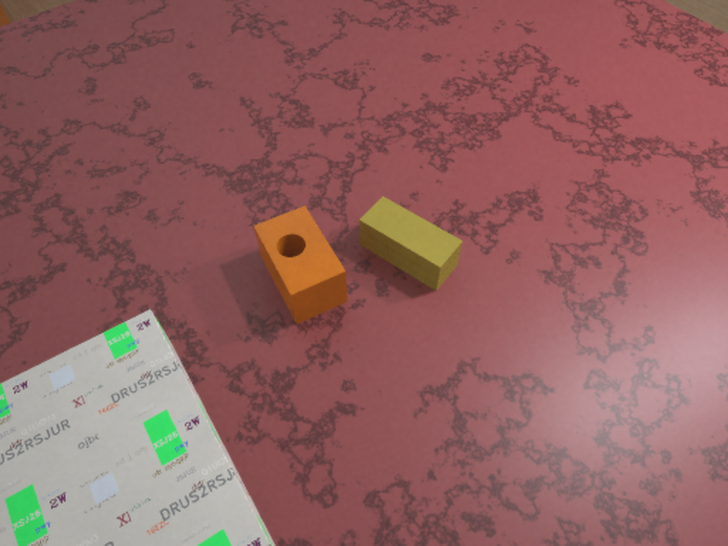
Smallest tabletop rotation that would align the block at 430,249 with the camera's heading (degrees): 52 degrees
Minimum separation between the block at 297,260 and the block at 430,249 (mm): 43 millimetres
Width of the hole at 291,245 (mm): 27 millimetres
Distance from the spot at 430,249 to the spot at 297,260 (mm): 126 millimetres
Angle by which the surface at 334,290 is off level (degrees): 90 degrees
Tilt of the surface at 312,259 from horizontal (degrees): 0 degrees
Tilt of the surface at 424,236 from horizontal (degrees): 0 degrees
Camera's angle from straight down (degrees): 34 degrees
